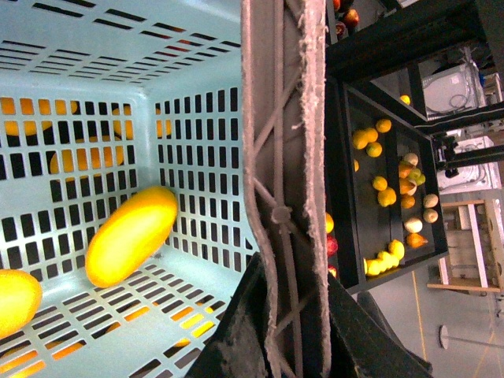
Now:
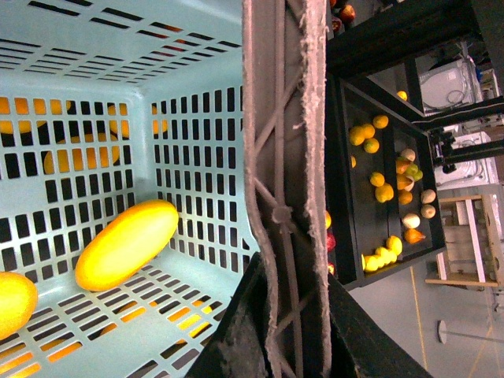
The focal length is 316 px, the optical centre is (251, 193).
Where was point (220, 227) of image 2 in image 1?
[224, 226]
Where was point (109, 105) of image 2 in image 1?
[113, 105]
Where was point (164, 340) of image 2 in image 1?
[168, 339]
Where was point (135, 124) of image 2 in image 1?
[138, 124]
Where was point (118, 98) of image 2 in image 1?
[122, 98]
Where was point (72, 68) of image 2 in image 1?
[77, 69]
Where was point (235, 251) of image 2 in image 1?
[238, 251]
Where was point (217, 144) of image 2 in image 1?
[220, 144]
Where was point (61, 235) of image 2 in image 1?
[65, 235]
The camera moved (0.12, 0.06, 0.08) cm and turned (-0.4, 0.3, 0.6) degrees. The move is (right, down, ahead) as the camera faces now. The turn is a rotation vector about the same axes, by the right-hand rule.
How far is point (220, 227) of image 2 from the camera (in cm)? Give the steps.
Same point in image 1: (224, 226)
Lens distortion: small
With the camera's turn undone = (224, 226) rotated by (0.4, -0.3, -0.6) degrees = (223, 224)
Shift in x = 223 - 220 = 3 px, too small to triangulate
Depth by eye ≈ 31.5 cm
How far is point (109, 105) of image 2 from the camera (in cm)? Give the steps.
Same point in image 1: (113, 105)
Lens distortion: small
With the camera's turn undone = (113, 105) rotated by (0.4, -0.3, -0.6) degrees = (110, 104)
Shift in x = 110 - 109 = 1 px, too small to triangulate
Depth by eye ≈ 32.5 cm
